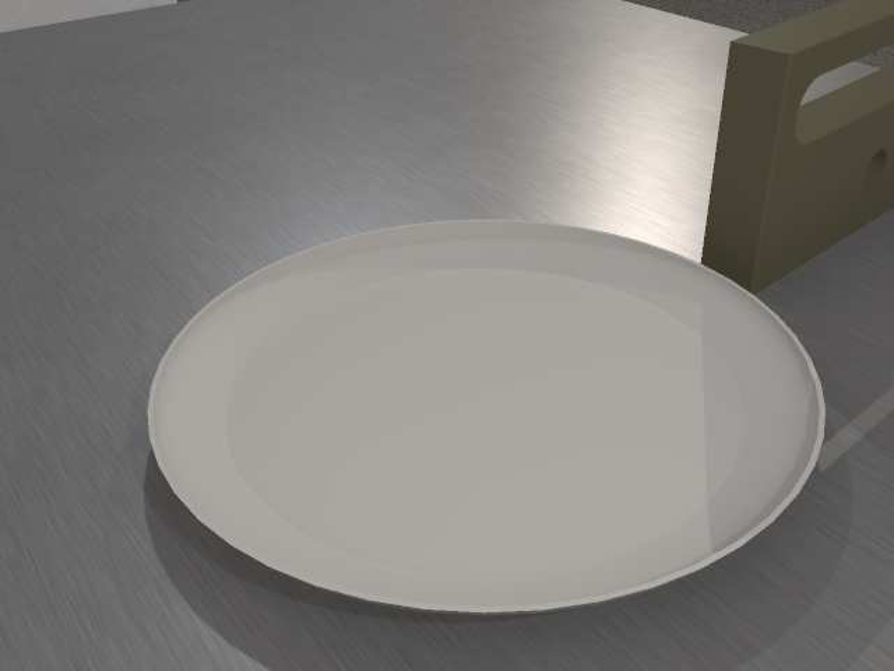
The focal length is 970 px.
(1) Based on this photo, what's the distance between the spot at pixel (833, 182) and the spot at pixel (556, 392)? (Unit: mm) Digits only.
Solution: 142
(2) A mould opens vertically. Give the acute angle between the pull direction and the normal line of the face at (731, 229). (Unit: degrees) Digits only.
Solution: 90
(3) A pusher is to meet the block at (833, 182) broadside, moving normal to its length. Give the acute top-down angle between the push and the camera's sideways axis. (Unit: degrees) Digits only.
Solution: 48
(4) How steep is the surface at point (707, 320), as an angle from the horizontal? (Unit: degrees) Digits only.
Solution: 20
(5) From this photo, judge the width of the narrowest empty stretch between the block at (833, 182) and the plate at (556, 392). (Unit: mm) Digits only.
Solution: 13
